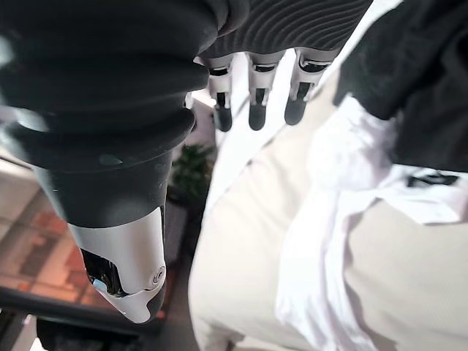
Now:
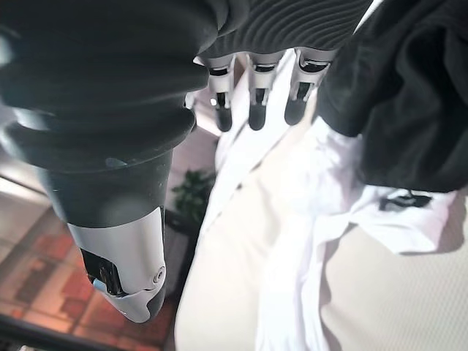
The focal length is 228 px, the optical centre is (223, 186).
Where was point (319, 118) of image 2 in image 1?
[350, 100]
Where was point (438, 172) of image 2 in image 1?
[465, 155]
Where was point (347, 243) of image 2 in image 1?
[372, 215]
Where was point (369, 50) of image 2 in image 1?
[415, 39]
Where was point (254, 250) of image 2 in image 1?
[273, 222]
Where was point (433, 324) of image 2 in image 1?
[449, 281]
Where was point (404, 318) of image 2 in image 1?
[422, 277]
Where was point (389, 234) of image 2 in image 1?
[415, 208]
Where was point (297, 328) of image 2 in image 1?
[321, 288]
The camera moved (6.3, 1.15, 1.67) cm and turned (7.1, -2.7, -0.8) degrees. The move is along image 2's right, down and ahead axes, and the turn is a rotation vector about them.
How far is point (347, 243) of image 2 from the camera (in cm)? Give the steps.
In image 1: (372, 215)
Lens distortion: small
Corrected for the turn = (372, 215) rotated by (-7.1, 2.7, 0.8) degrees = (391, 248)
Disparity in x = 391 - 347 = 44 px
Pixels from centre = 391 - 223 = 168 px
Depth = (focal length · move right - pixels from centre · move ahead) / disparity = (228 · 6.3 - 168 · 1.67) / 44 = (1436.4 - 280.56) / 44 = 1155.84 / 44 = 26.3 cm
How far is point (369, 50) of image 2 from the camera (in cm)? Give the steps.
In image 1: (415, 39)
Lens distortion: small
Corrected for the turn = (415, 39) rotated by (-7.1, 2.7, 0.8) degrees = (422, 74)
Disparity in x = 422 - 369 = 53 px
Pixels from centre = 422 - 223 = 199 px
Depth = (focal length · move right - pixels from centre · move ahead) / disparity = (228 · 6.3 - 199 · 1.67) / 53 = (1436.4 - 332.33) / 53 = 1104.07 / 53 = 20.8 cm
